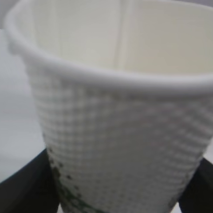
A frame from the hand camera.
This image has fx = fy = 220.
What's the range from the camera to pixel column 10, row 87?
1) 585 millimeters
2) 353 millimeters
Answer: 2)
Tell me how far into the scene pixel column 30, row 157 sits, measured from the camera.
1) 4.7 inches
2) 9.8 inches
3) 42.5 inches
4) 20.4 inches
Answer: 2)
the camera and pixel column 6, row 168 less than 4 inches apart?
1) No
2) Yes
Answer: 1)
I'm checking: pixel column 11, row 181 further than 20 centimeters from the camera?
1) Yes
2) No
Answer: 2)
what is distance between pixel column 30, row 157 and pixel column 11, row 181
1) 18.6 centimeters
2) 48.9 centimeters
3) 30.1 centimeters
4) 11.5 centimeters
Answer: 1)
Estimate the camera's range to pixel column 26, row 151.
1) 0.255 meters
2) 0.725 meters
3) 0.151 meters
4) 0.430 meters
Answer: 1)
